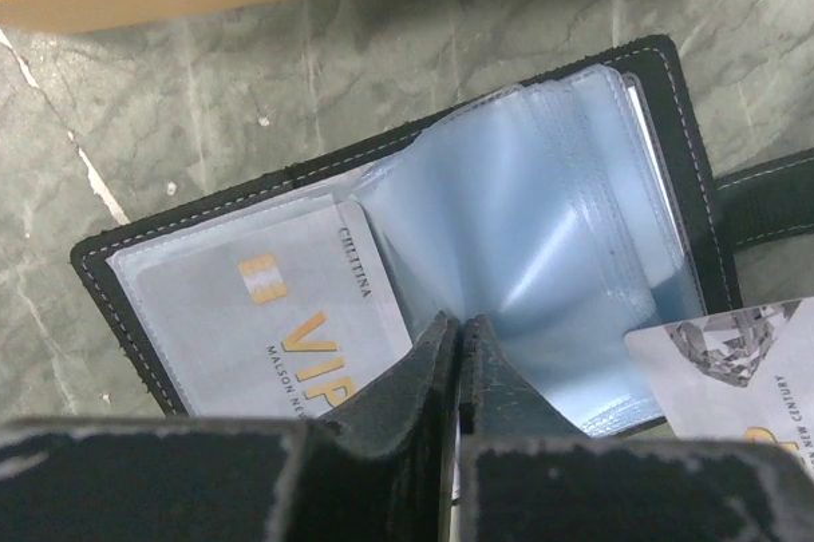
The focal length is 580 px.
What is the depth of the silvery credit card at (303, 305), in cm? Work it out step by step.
True size ≈ 6.4 cm
Opposite edges: (161, 358), (385, 276)
Size in the image = √((385 − 161)² + (358 − 276)²) = 239 px
Depth = focal length × true size / size in the image = 580 × 6.4 / 239 = 15.5 cm
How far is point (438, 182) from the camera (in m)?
0.138
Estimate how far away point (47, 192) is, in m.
0.140
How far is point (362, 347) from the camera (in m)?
0.149
